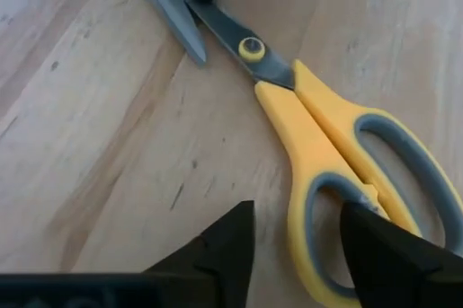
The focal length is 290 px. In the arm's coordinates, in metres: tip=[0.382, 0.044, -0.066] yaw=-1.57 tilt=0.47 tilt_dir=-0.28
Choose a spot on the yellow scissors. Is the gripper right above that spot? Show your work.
Yellow scissors: at (339, 154)
Going straight down, the gripper lands at: (297, 213)
Offset right in the image ≈ 0.014 m
Offset up in the image ≈ 0.021 m
Image right, in the arm's axes = (cos(yaw), sin(yaw)) = (cos(-1.57), sin(-1.57)) = (0.001, -1.000)
Image up, in the arm's axes = (-sin(yaw), cos(yaw)) = (1.000, 0.001)
Move = offset right · image right + offset up · image up = 0.014 · (0.001, -1.000) + 0.021 · (1.000, 0.001) = (0.021, -0.014) m
New position = tip + move = (0.382, 0.044) + (0.021, -0.014) = (0.403, 0.030) m
Length of the move = √(0.021² + (-0.014)²) = 0.025 m
Lined up (within 0.02 m)? 0.025 ≥ 0.02, so no
